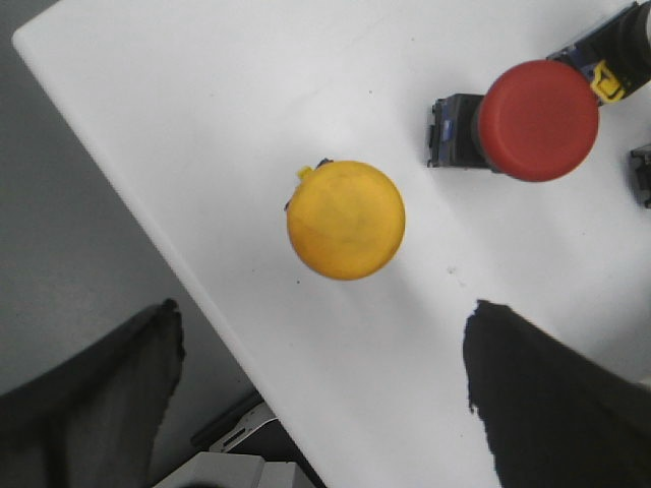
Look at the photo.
Does nudging the red button at column 539, row 112 on its right side, as the camera sees it, move it closer or farther, relative to the yellow button at column 347, row 208?
closer
Would a right-to-left scan of this photo reach the yellow button at column 347, row 208 before the red button at column 539, row 112?
no
